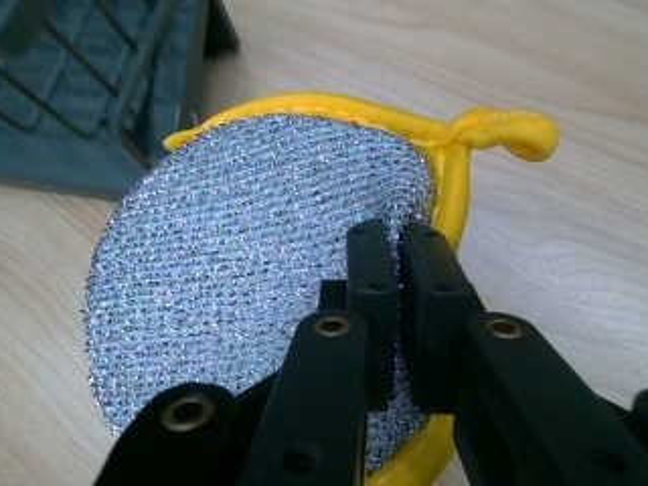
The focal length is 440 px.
**Please estimate how far the surface at column 480, row 65 lies from the surface at column 446, row 108. [centimetres] Tell me briefly.**
~3 cm

**Please estimate how far the surface at column 331, row 23 lies from the surface at column 314, row 361. [centimetres] Tell me briefly.**
~21 cm

**Please estimate how far the surface at column 521, row 371 lies from the surface at column 442, row 357. [centimetres] Tell me briefly.**
~2 cm

**what's the gap in depth from the surface at column 314, row 361 to the surface at column 138, row 292
[centimetres] Tell me briefly.**
4 cm.

**The surface at column 521, row 371 or the surface at column 331, row 23, which one's closer? Answer in a sentence.**
The nearer one is the surface at column 521, row 371.

**Which has more distance from the camera: the surface at column 442, row 357 or the surface at column 446, row 108? Answer in a sentence.**
The surface at column 446, row 108 is farther.

